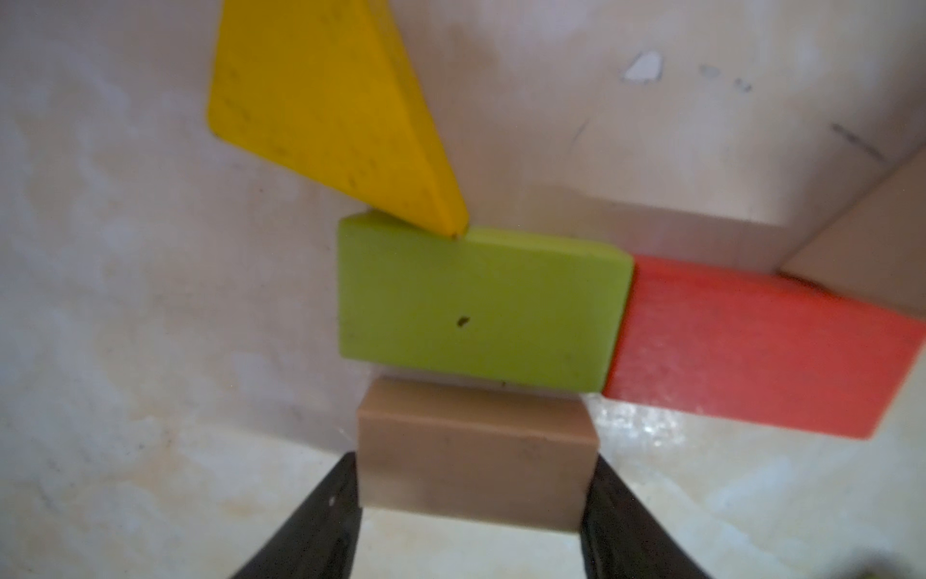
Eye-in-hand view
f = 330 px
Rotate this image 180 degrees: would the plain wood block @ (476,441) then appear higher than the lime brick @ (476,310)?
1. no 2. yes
2
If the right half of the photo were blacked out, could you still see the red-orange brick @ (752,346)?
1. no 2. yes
1
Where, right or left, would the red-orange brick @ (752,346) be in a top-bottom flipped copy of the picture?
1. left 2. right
2
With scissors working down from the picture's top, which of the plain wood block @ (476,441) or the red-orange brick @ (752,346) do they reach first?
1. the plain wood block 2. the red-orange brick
2
